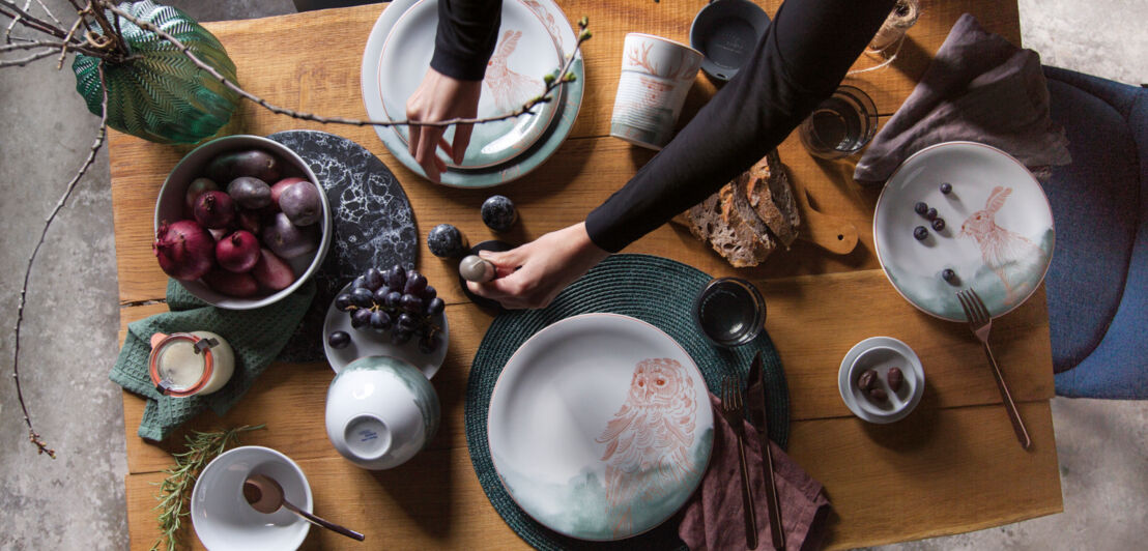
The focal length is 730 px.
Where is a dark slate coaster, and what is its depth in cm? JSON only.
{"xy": [352, 224], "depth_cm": 90.3}
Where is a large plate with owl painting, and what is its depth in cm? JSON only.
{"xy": [599, 426], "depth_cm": 87.4}
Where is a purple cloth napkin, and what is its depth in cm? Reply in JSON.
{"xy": [973, 106], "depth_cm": 89.9}
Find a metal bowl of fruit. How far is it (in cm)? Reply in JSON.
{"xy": [241, 223], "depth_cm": 83.5}
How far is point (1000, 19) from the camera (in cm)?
91.8
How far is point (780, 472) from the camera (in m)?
0.880
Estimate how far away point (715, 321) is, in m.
0.899
